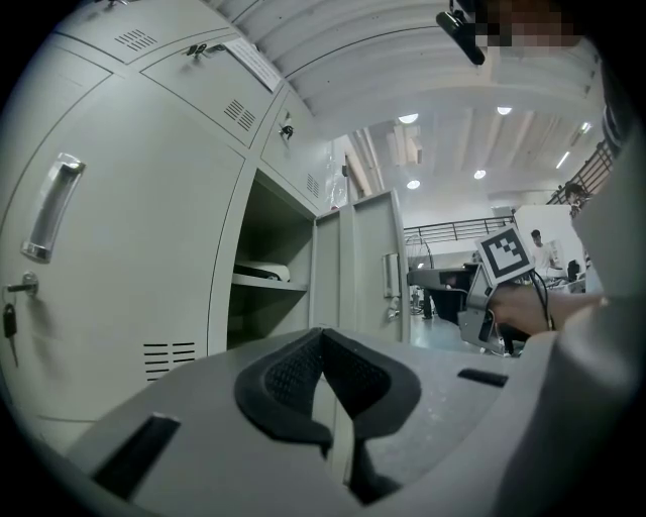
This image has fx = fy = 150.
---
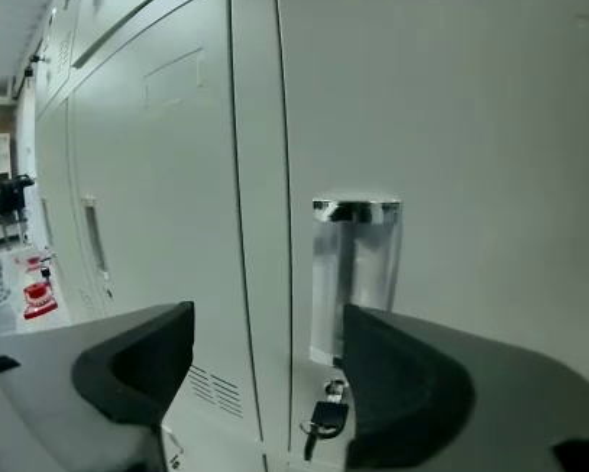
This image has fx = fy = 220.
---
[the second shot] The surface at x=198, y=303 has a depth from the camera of 16.8 centimeters.
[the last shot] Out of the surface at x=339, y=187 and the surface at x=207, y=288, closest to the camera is the surface at x=339, y=187.
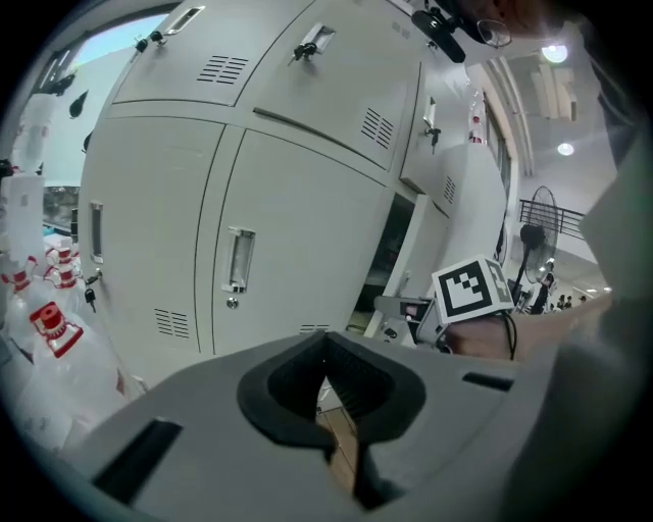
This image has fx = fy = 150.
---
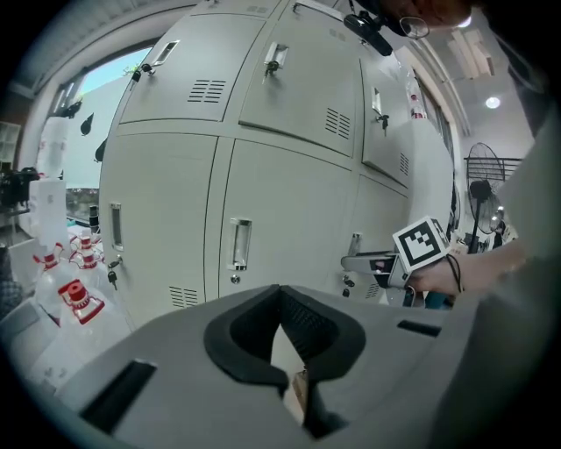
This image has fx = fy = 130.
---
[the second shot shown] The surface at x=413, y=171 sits 9.5 centimeters from the camera.
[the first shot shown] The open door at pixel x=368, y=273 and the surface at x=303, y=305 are 24.1 centimeters apart.
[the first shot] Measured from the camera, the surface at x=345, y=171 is 237.6 centimeters away.
